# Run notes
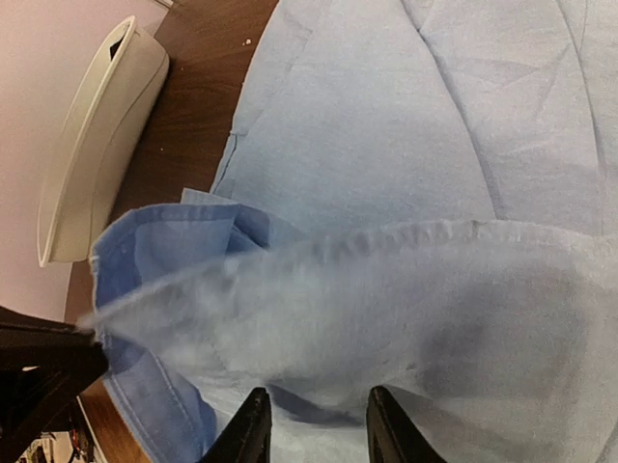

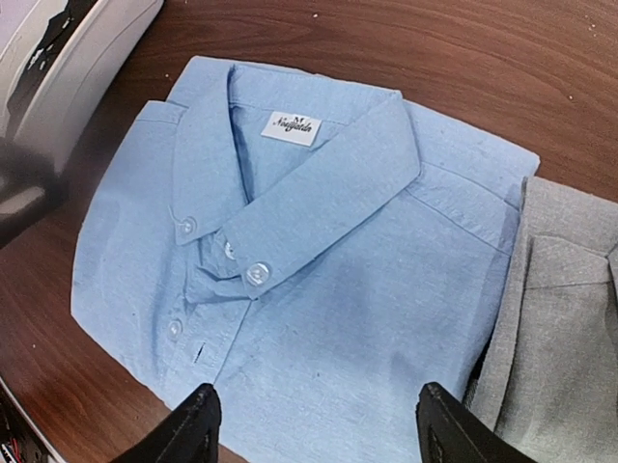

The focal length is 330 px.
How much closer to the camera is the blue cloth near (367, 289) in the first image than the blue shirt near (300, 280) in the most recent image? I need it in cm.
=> 4.0
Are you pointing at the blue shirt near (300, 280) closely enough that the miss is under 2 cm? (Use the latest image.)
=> Yes.
